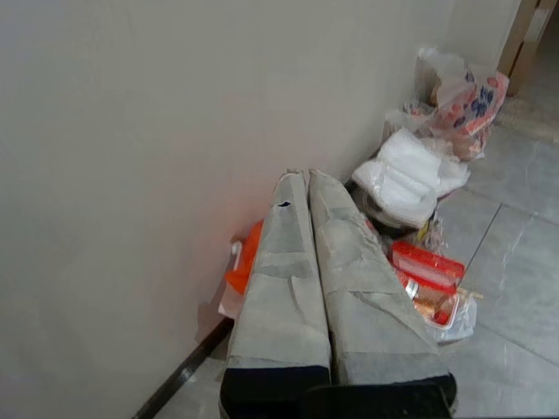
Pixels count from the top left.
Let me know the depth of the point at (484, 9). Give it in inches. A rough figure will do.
around 50 in
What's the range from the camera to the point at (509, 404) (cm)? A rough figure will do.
around 81 cm
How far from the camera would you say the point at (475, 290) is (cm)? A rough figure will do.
around 99 cm
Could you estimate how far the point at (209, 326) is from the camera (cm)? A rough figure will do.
around 85 cm
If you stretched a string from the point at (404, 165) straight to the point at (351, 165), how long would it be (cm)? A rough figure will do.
around 14 cm
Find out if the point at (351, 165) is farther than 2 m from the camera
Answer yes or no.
no
